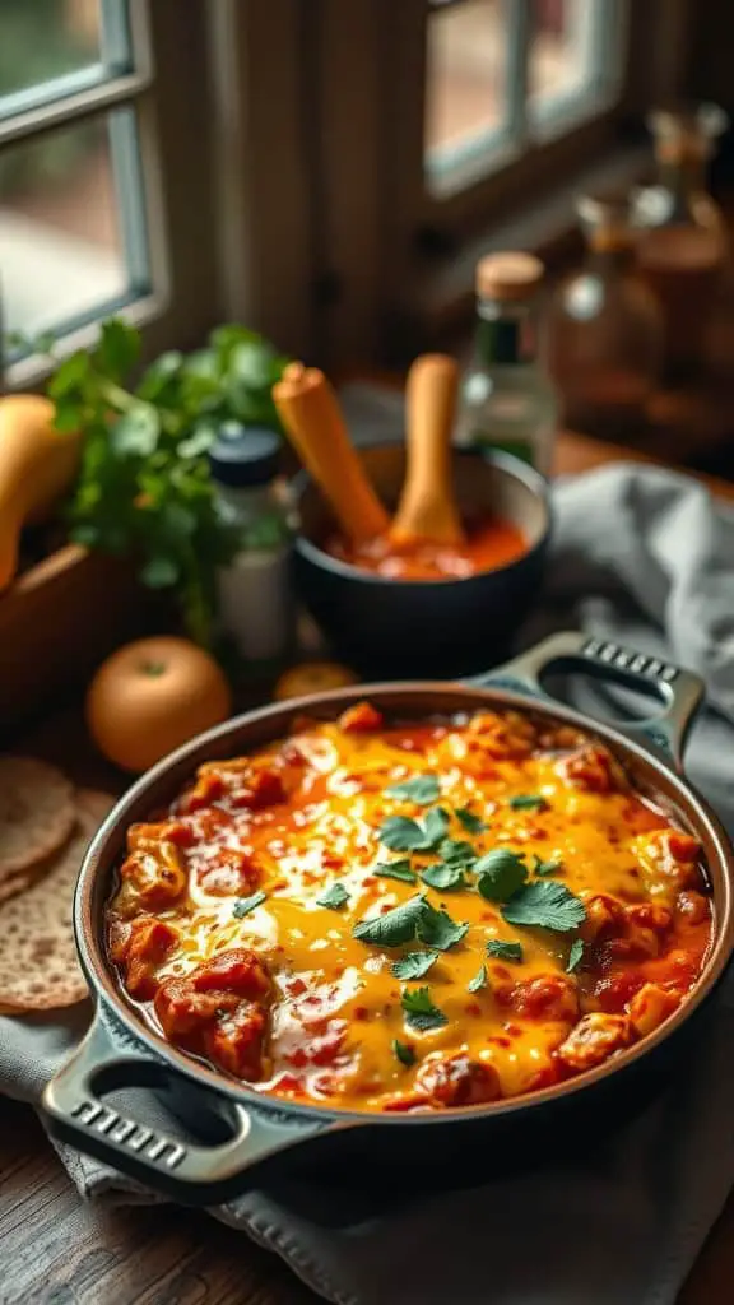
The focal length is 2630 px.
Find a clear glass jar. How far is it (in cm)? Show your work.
Location: (683, 232)
Opposite edges: (683, 110), (683, 376)
Size in the image = 376 − 110 = 266 px
Actual size ≈ 17.9 cm
Distance from the camera = focal length × actual size ÷ size in the image = 2630 × 17.9 ÷ 266 = 177.0 cm
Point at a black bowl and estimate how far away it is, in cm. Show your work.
Location: (424, 605)
Opposite edges: (317, 623), (551, 523)
Size in the image = √((551 − 317)² + (623 − 523)²) = 254 px
Actual size ≈ 13.8 cm
Distance from the camera = focal length × actual size ÷ size in the image = 2630 × 13.8 ÷ 254 = 142.9 cm
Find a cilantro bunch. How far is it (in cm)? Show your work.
Location: (161, 453)
Opposite edges: (163, 354), (187, 631)
Size in the image = √((187 − 163)² + (631 − 354)²) = 278 px
Actual size ≈ 14.9 cm
Distance from the camera = focal length × actual size ÷ size in the image = 2630 × 14.9 ÷ 278 = 141.0 cm
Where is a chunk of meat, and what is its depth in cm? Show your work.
Location: (221, 1012)
Opposite edges: (200, 966), (251, 1080)
Size in the image = √((251 − 200)² + (1080 − 966)²) = 125 px
Actual size ≈ 5.6 cm
Distance from the camera = focal length × actual size ÷ size in the image = 2630 × 5.6 ÷ 125 = 117.8 cm
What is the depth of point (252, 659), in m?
1.453
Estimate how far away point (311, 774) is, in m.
1.311
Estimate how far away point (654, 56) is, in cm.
203.0
